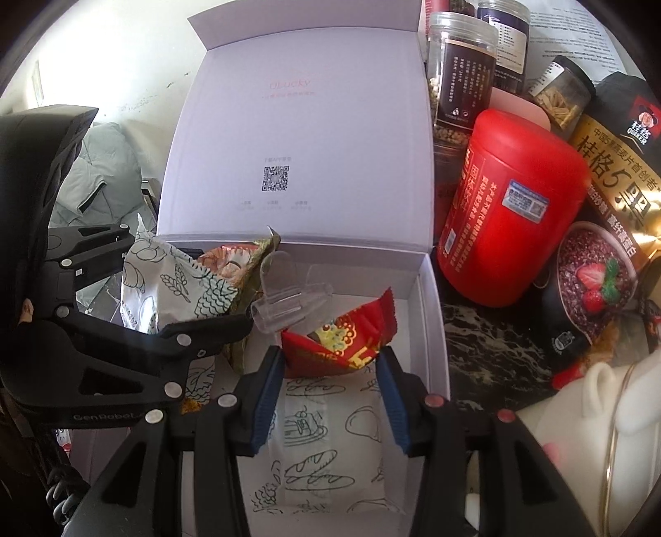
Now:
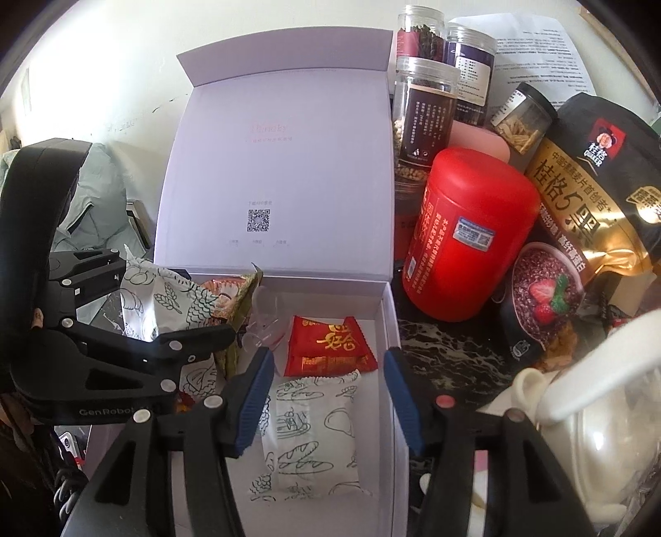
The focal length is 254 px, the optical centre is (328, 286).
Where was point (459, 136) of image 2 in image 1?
[499, 101]
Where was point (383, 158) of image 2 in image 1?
[419, 114]
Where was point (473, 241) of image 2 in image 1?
[525, 210]
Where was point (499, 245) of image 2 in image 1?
[551, 217]
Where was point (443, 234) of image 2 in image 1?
[490, 200]
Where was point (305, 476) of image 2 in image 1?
[319, 493]
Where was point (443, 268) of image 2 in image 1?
[489, 242]
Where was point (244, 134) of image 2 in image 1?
[261, 90]
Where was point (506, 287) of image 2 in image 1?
[550, 271]
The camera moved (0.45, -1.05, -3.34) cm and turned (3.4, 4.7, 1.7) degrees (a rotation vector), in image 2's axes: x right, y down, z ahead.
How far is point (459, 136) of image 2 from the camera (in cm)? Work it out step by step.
Same point in image 1: (499, 101)
Lens distortion: too large to triangulate
Estimated depth ≈ 19.1 cm
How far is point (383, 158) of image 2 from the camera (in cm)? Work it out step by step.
Same point in image 1: (419, 114)
Lens distortion: too large to triangulate
Estimated depth ≈ 19.5 cm
